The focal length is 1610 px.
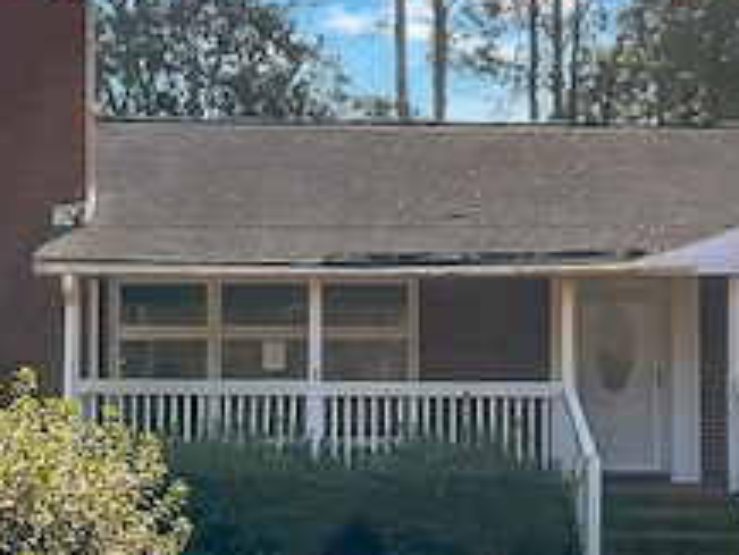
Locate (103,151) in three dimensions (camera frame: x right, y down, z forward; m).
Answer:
(-3.22, -1.52, 19.60)

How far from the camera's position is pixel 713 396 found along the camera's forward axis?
17.0 m

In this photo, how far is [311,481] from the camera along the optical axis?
48.0 feet

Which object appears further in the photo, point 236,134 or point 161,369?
point 236,134

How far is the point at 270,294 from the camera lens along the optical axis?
17478 mm

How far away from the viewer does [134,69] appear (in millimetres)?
33708

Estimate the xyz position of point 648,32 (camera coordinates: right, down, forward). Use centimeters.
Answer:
(600, -526, 3505)

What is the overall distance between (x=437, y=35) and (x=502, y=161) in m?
17.3

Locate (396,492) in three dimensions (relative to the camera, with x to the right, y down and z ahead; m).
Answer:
(0.25, 1.96, 14.66)

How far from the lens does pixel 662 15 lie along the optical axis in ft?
113

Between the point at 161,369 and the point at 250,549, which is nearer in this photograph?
the point at 250,549

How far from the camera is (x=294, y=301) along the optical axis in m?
17.5

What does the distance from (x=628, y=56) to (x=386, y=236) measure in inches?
801

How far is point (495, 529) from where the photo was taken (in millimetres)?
14622

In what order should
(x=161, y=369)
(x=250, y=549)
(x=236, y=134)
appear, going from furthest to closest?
(x=236, y=134) → (x=161, y=369) → (x=250, y=549)

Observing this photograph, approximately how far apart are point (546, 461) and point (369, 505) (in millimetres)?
1858

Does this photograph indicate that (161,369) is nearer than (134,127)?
Yes

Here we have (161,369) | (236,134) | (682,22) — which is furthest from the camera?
(682,22)

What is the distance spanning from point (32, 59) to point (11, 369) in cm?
323

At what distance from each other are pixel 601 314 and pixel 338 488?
4218 millimetres

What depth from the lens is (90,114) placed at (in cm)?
1720

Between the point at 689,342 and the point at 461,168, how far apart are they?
3.73 metres

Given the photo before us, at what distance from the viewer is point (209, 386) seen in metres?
15.6
